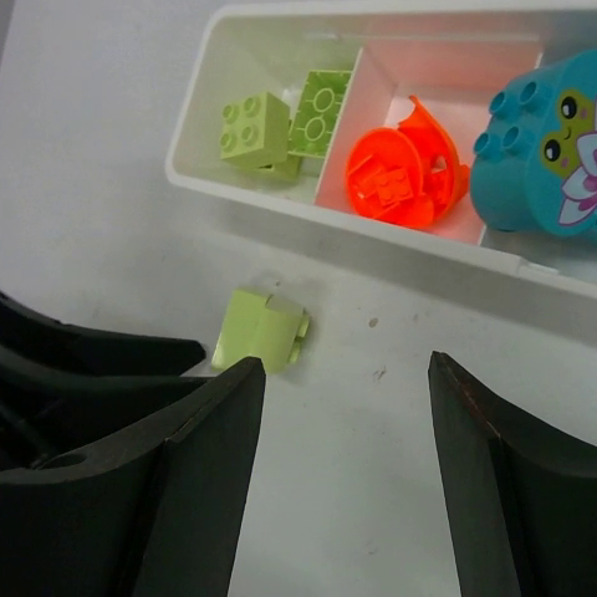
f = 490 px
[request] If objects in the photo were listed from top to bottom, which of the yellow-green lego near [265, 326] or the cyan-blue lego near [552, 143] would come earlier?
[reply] The cyan-blue lego.
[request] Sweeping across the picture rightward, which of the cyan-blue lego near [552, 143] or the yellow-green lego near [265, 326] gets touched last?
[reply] The cyan-blue lego.
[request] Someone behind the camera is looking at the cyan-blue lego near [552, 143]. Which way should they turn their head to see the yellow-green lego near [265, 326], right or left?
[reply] Left.
